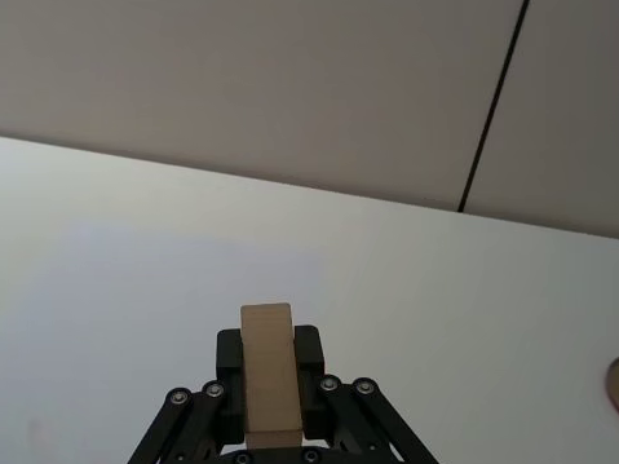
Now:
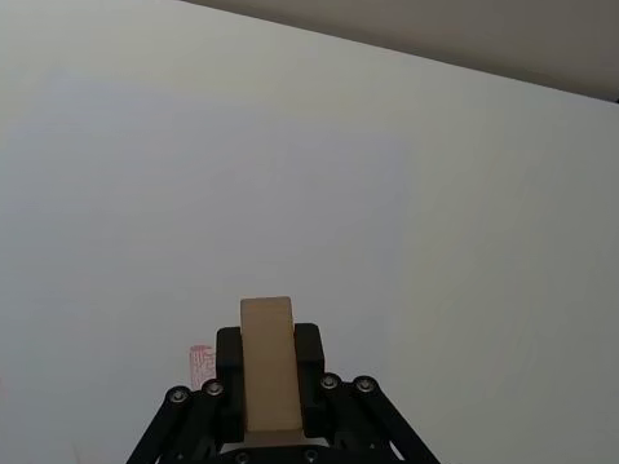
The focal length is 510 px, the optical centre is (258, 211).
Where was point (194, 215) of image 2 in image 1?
[159, 299]
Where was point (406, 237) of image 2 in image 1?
[310, 302]
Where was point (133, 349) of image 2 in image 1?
[119, 393]
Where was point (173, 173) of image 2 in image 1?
[143, 272]
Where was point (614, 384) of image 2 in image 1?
[459, 387]
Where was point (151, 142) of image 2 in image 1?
[126, 252]
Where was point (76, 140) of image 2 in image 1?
[71, 254]
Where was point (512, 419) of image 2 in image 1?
hidden
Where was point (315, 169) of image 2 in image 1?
[244, 262]
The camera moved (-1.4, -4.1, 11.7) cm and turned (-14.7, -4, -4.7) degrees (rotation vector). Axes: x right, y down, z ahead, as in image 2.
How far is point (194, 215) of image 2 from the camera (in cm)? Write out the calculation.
Match in image 1: (159, 299)
Lens distortion: small
Without the rotation = (159, 299) rotated by (14.7, 4, 4.7) degrees = (195, 160)
Disparity in y = 160 - 215 = -55 px
Pixels from centre = 160 - 211 = -51 px
Depth = (focal length * move down - pixels from centre * move ahead) / disparity = (510 * (-4.1) - (-51) * 11.7) / (-55) = (-2091 - (-596.7)) / (-55) = -1494.3 / (-55) = 27.2 cm
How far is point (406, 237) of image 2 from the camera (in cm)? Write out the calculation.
Match in image 1: (310, 302)
Lens distortion: small
Without the rotation = (310, 302) rotated by (14.7, 4, 4.7) degrees = (343, 176)
Disparity in x = 343 - 406 = -63 px
Pixels from centre = 343 - 258 = 85 px
Depth = (focal length * move right - pixels from centre * move ahead) / disparity = (510 * (-1.4) - 85 * 11.7) / (-63) = (-714 - 994.5) / (-63) = -1708.5 / (-63) = 27.1 cm
